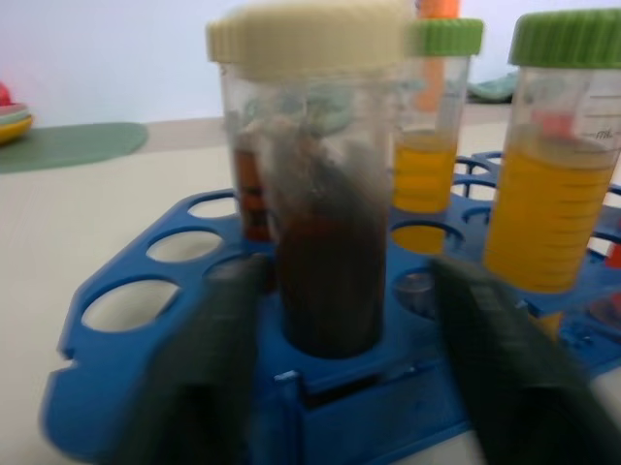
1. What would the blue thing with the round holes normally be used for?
It is a rack for holding tubes upright.
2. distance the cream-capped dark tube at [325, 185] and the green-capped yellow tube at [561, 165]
In the real scene, the cream-capped dark tube at [325, 185] and the green-capped yellow tube at [561, 165] are separated by 7.0 cm, point to point.
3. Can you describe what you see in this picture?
A blue rack on a pale surface holds clear tubes with cream and green caps, containing dark and yellow-orange contents, with a few blurry items in the background.
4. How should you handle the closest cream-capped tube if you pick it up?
Grip it gently around its sides and keep it upright so that the dark contents stay settled.
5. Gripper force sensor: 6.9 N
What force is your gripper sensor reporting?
6.9 N
